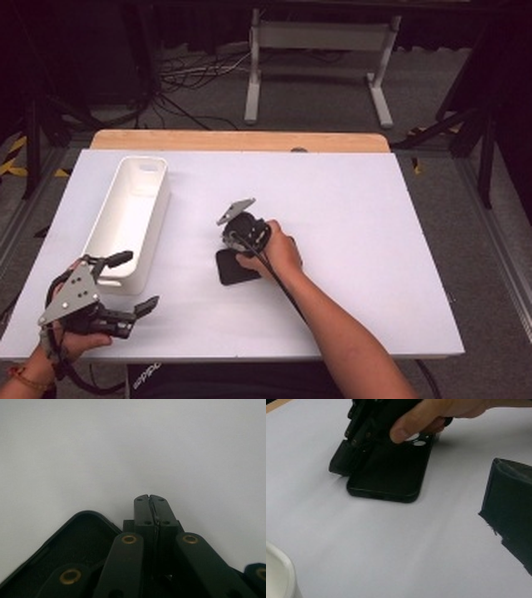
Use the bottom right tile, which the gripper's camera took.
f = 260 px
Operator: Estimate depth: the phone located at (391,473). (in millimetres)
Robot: It's 289 millimetres away.
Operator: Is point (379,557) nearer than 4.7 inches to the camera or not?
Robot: no
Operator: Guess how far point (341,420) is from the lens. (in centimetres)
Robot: 42.6 centimetres.
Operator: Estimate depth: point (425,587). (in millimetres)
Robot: I'd estimate 198 millimetres.
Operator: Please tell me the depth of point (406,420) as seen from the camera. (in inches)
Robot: 9.7 inches, roughly.
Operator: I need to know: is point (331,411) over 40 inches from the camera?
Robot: no
